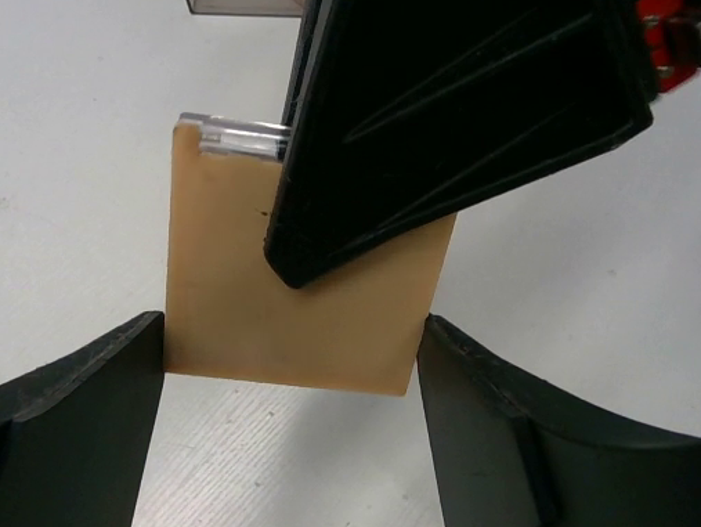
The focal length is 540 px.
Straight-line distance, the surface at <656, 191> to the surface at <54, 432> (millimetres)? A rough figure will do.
402mm
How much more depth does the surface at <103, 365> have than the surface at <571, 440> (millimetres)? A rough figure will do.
36mm
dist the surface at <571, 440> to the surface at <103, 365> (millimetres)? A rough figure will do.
82mm
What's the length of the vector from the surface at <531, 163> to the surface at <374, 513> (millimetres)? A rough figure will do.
247mm
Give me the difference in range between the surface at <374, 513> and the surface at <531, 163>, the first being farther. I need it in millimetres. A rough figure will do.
190mm
